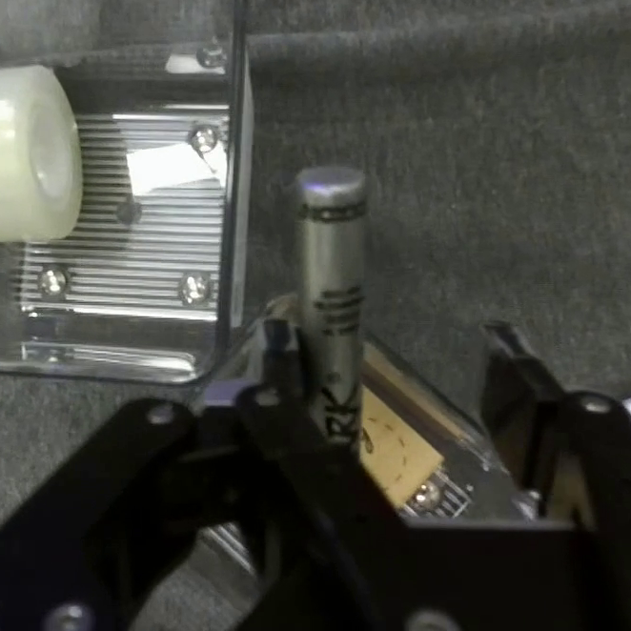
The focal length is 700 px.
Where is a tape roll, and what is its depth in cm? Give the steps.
Position in the image: (16, 154)
Edges: (9, 67), (20, 241)
Size in pixels = √((20 - 9)² + (241 - 67)²) = 174 px
Actual size ≈ 5.1 cm
Depth = focal length × actual size / size in pixels = 700 × 5.1 / 174 = 20.5 cm
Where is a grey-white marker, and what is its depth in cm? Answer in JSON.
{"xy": [334, 259], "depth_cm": 14.4}
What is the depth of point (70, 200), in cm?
21.3
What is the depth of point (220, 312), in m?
0.24
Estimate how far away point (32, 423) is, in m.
0.25
